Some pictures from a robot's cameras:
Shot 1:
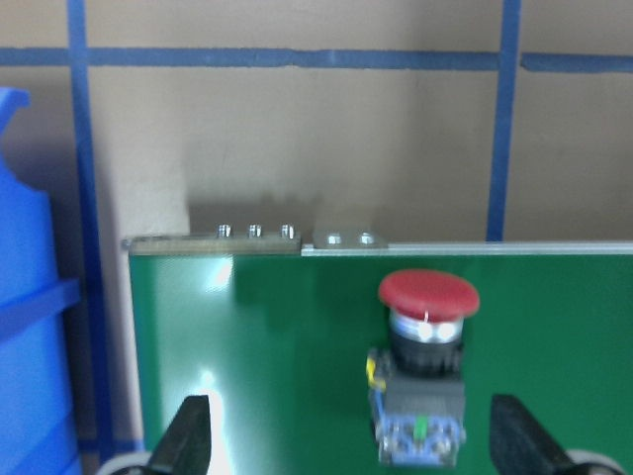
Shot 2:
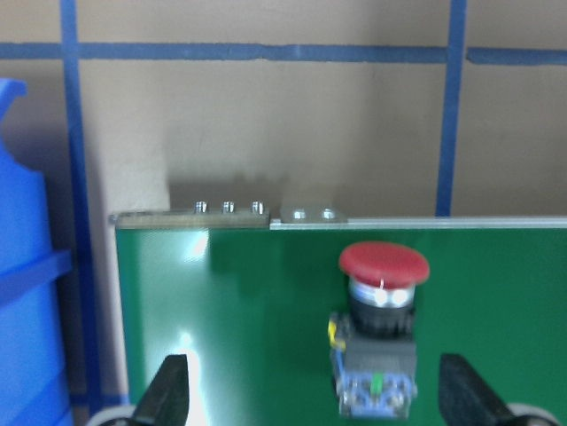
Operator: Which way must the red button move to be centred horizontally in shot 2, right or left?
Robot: Left.
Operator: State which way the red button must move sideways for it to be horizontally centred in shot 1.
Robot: Left.
